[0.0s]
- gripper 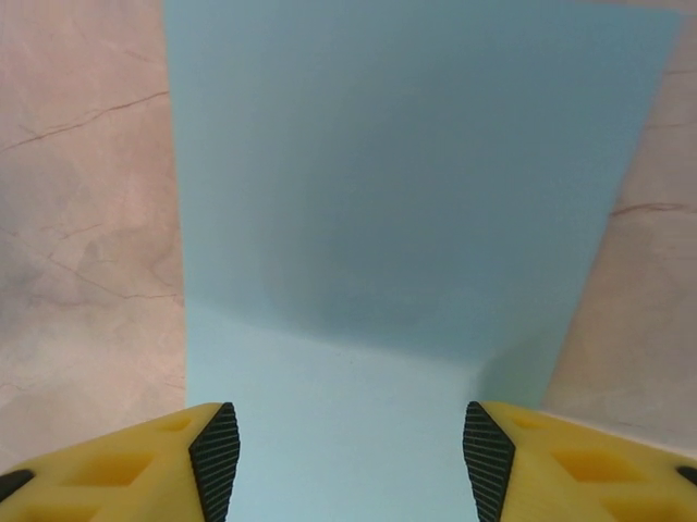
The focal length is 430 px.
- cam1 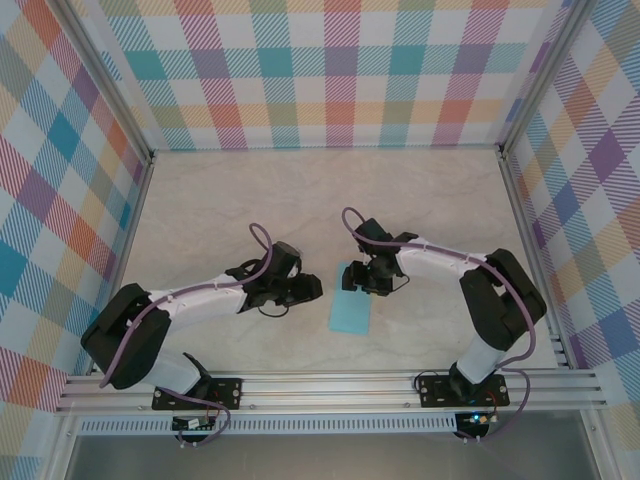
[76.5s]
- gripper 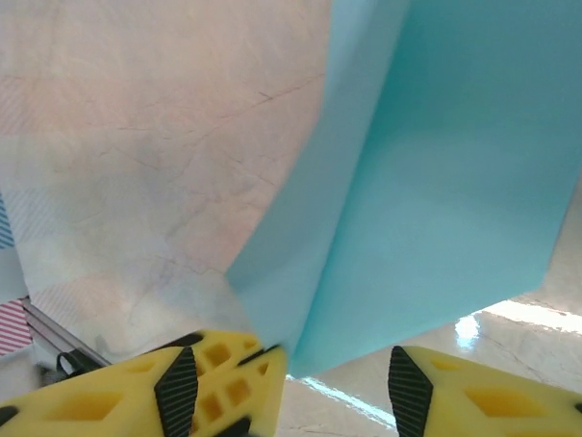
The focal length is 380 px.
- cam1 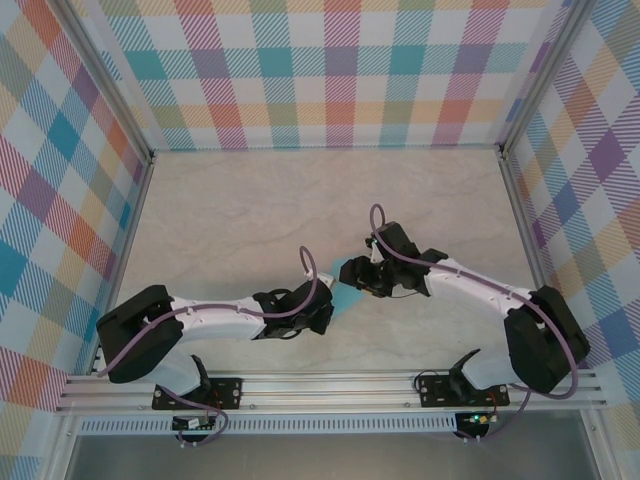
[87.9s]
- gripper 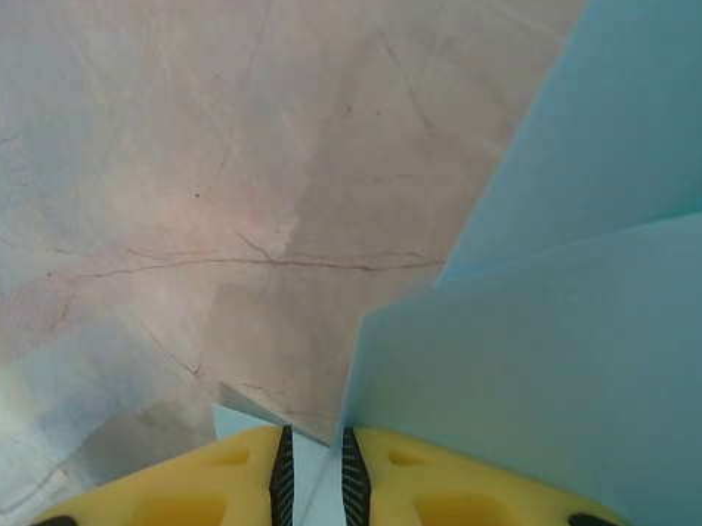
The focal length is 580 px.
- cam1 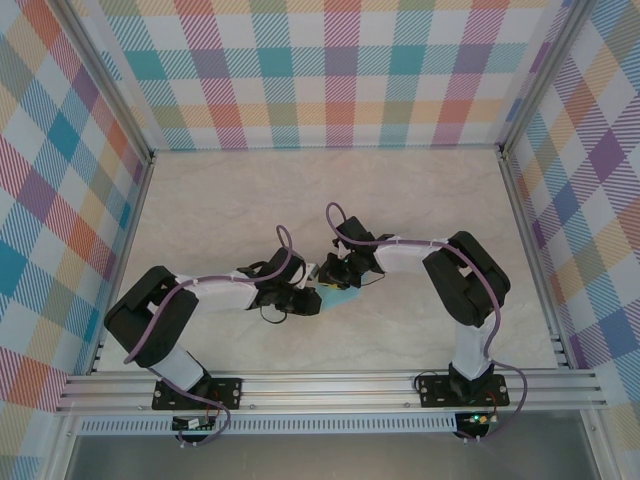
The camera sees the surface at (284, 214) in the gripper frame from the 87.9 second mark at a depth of 8.2 centimeters.
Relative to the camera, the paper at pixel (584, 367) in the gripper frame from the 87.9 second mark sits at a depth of 6.3 centimeters.
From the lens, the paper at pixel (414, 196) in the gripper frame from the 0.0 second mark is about 8.9 centimeters away.
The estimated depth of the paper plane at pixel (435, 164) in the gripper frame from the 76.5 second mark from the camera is 13.9 centimeters.
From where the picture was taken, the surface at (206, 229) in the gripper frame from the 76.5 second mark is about 23.9 centimeters away.
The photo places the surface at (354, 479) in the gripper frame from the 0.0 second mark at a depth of 12.7 centimeters.
